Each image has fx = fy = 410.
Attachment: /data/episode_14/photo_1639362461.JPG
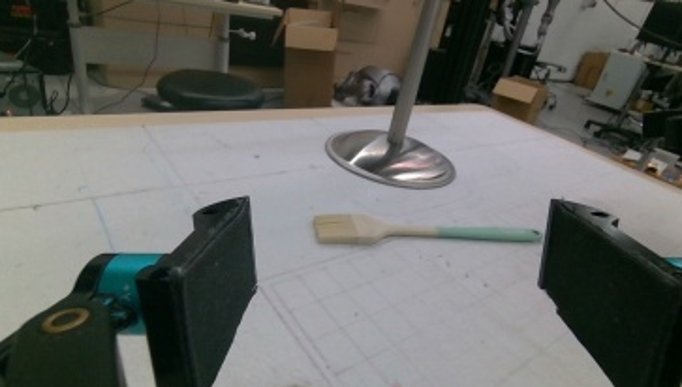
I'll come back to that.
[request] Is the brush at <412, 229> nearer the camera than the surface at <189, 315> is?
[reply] no
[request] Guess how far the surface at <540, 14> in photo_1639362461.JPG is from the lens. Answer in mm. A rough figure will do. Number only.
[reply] 3755
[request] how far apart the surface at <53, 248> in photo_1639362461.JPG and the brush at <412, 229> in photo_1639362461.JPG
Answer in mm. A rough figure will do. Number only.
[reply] 244
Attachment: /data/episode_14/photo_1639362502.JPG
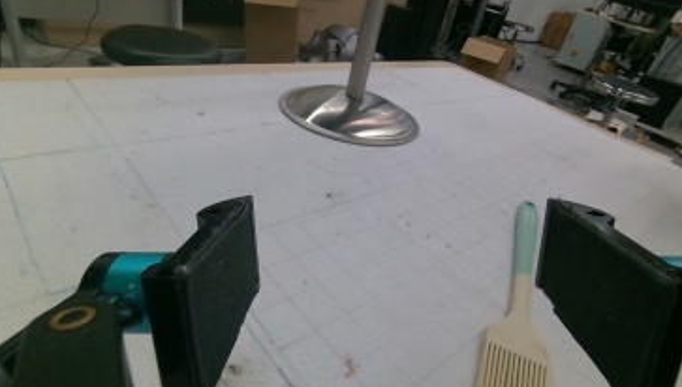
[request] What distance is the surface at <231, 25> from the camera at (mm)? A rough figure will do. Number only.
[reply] 2361
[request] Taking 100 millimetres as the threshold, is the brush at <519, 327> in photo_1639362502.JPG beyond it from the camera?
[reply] yes
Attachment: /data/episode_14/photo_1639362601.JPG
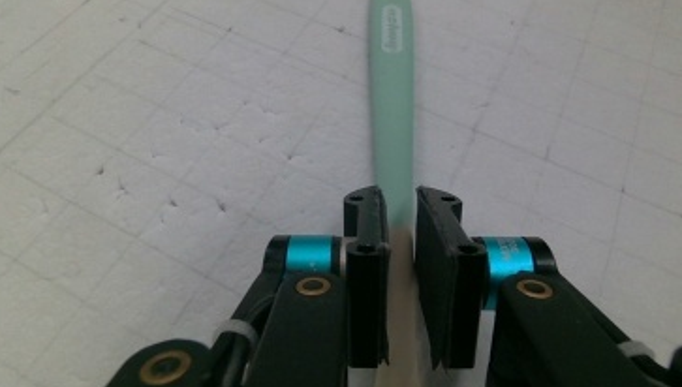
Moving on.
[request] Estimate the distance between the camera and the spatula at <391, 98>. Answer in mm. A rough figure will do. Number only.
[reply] 133
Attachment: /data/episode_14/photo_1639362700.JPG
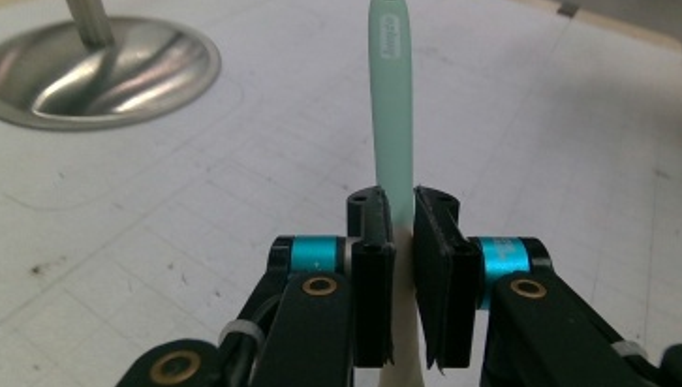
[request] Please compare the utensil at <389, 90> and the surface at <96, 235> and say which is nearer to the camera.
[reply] utensil at <389, 90>
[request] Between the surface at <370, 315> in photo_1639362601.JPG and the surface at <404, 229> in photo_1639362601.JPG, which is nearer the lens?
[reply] surface at <370, 315> in photo_1639362601.JPG
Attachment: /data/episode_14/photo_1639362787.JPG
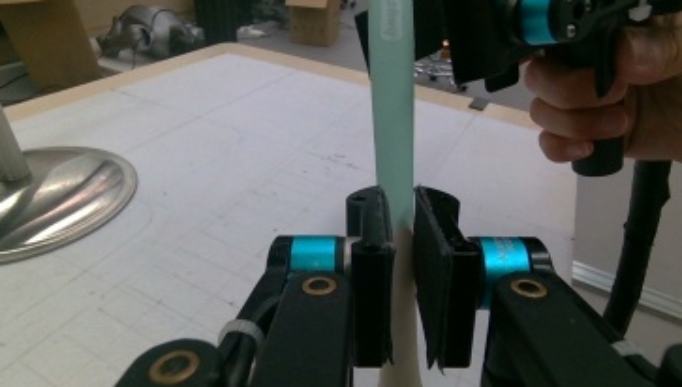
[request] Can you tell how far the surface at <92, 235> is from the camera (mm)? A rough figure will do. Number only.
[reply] 280
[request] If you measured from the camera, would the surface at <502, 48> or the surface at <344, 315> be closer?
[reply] surface at <344, 315>
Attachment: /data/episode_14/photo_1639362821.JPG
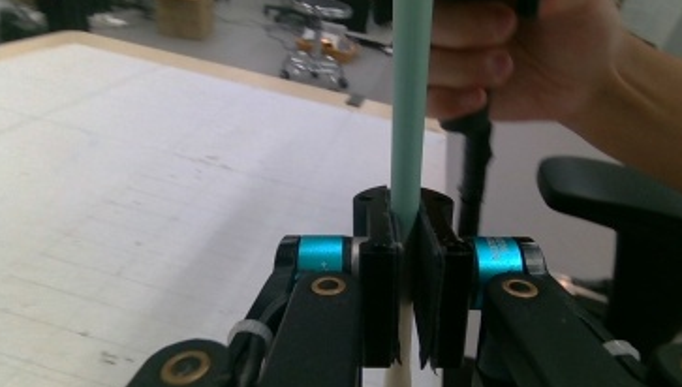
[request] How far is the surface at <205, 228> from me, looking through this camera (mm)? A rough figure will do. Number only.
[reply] 288
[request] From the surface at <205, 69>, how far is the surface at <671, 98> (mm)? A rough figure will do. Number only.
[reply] 511
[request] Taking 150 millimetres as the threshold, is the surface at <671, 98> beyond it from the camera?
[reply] yes
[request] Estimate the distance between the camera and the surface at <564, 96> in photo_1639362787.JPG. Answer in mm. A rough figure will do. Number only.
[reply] 178
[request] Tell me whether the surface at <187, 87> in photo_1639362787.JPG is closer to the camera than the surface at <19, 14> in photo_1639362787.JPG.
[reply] yes
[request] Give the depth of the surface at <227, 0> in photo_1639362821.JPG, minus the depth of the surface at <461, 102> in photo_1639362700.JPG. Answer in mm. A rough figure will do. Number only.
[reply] 3470
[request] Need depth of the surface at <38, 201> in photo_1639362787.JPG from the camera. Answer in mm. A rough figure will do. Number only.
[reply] 293
